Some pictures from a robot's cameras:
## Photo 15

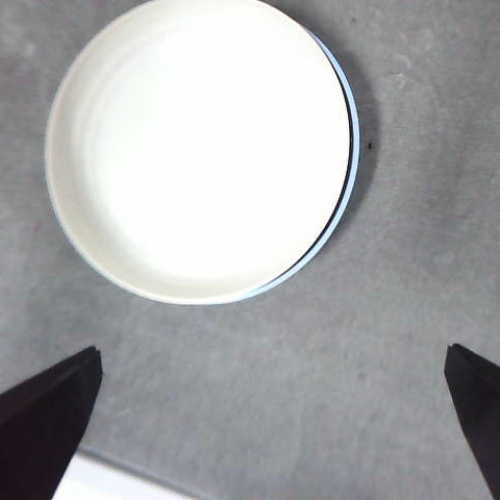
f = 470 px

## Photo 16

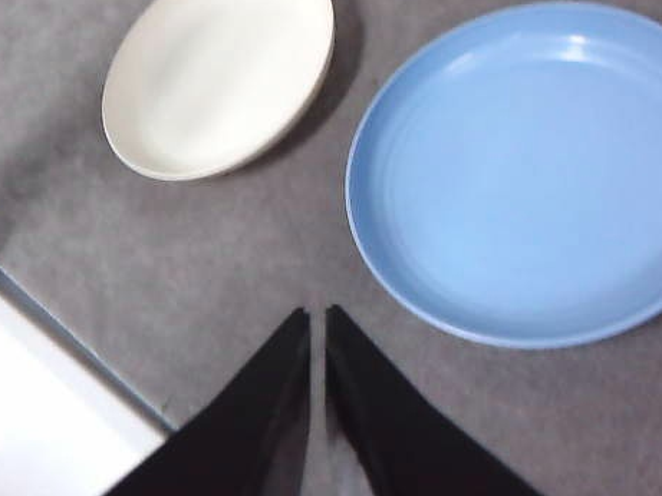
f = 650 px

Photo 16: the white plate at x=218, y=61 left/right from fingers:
2.9 inches to the left
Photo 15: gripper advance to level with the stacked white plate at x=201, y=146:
9.1 inches
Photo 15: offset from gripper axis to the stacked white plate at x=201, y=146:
2.0 inches to the left and 0.8 inches up
